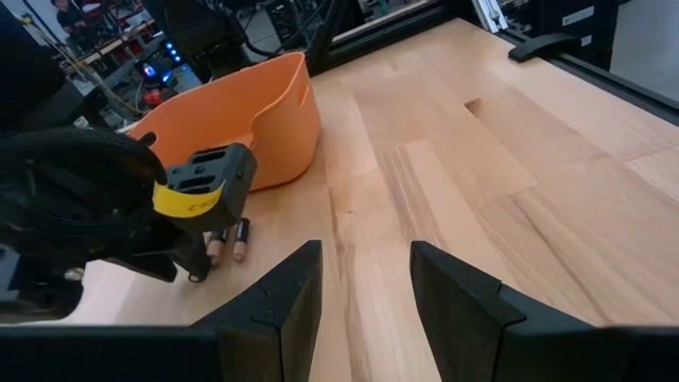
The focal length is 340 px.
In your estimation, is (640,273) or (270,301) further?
(640,273)

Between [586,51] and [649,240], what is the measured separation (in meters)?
0.489

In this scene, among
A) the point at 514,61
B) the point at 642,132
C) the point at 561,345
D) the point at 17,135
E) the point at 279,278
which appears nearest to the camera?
the point at 561,345

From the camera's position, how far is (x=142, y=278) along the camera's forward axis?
0.297 metres

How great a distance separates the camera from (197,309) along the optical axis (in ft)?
0.803

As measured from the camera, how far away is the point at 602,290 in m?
0.159

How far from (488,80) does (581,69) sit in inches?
3.02

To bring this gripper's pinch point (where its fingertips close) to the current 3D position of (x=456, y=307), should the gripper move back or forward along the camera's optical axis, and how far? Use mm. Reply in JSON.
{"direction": "back", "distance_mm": 35}

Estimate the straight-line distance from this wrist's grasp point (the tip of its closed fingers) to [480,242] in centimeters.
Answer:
11.7

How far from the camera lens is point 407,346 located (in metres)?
0.172

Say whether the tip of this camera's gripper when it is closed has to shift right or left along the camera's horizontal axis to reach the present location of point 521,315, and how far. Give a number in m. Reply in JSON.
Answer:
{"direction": "right", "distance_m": 0.021}

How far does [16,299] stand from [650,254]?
0.918 ft

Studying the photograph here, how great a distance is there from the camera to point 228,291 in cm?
24.7

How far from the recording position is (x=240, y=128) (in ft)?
1.327

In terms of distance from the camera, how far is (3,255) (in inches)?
5.65

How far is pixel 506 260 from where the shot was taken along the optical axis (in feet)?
0.615

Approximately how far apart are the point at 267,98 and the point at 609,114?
30.6 centimetres

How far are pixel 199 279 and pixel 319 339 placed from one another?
0.120m

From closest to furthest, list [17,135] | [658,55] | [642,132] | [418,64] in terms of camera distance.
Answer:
[17,135] → [642,132] → [418,64] → [658,55]

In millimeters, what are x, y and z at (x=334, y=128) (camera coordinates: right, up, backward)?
(-8, 71, -374)

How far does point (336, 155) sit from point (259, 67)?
124 mm

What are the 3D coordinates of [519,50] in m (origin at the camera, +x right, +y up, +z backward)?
(0.179, 0.146, -0.345)

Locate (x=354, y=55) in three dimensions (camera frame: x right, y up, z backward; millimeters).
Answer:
(19, 206, -510)

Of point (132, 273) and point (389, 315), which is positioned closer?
point (389, 315)

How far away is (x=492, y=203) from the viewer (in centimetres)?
22.0

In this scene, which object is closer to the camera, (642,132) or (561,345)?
(561,345)

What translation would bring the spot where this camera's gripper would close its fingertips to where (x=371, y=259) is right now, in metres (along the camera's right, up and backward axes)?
(0.009, -0.023, -0.112)
